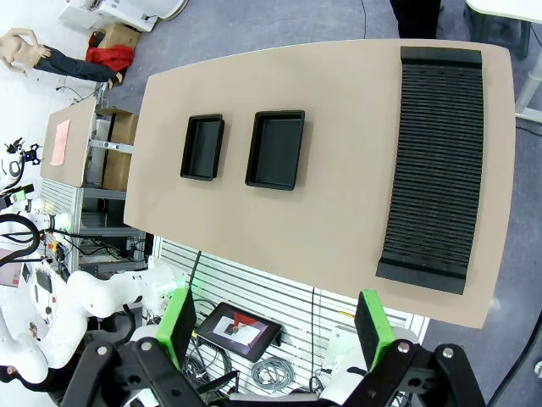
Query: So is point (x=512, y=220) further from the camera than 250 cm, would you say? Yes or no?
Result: No
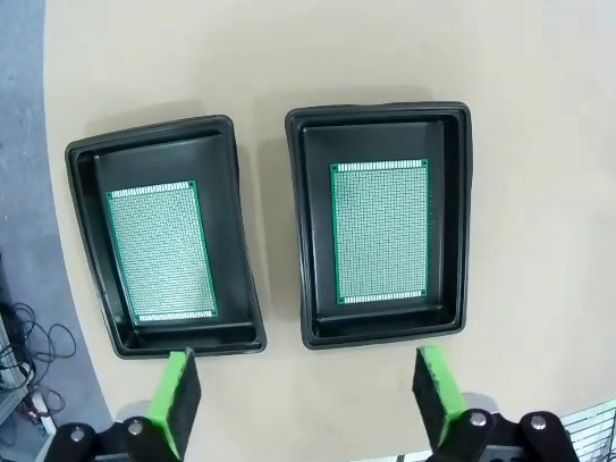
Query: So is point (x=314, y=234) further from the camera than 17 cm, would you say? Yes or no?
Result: Yes
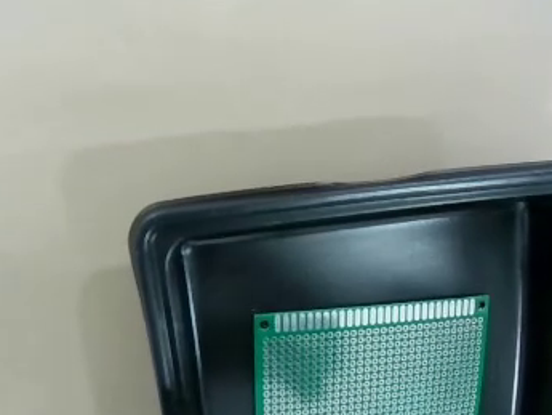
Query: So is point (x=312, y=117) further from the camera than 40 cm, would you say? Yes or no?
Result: No
